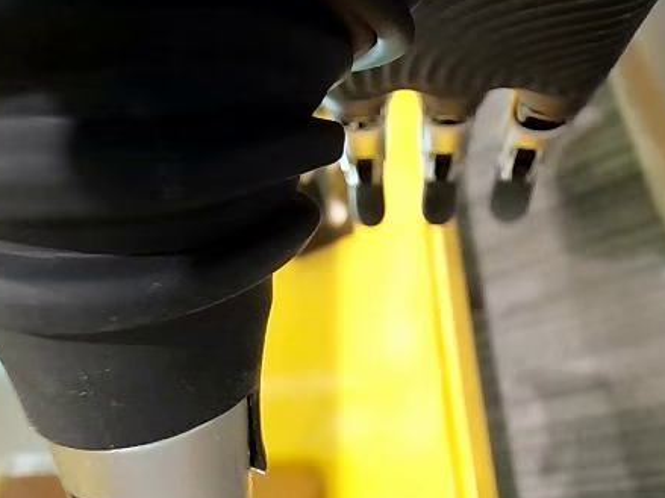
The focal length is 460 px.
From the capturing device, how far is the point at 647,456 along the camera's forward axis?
465 mm

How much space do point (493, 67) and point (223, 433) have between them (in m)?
0.09

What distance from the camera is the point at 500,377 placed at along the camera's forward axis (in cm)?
59.2

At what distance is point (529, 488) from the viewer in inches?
20.74

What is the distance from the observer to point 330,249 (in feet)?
1.95

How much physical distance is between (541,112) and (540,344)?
538mm

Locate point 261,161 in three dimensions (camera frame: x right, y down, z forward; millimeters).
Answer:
(-9, -11, 59)

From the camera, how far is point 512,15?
7.7cm

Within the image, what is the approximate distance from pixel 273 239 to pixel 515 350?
23.58 inches

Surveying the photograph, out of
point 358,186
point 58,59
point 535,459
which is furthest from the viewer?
point 535,459

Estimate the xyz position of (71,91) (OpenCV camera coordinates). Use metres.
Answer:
(-0.025, -0.015, 0.048)

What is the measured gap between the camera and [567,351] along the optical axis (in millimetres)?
550

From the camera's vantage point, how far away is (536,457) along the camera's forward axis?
1.747 ft

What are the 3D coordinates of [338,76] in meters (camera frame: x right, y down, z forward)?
(0.001, -0.025, 0.068)

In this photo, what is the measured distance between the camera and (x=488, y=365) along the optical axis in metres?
0.61

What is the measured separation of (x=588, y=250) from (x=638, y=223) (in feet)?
0.22

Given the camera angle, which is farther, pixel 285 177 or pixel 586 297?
pixel 586 297

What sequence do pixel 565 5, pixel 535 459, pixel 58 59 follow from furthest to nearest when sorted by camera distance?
pixel 535 459 → pixel 565 5 → pixel 58 59

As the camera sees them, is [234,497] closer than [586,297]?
Yes

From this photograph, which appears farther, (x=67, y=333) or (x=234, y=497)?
(x=234, y=497)

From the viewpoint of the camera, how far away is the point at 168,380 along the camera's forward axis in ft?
0.23

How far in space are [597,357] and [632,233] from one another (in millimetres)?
164
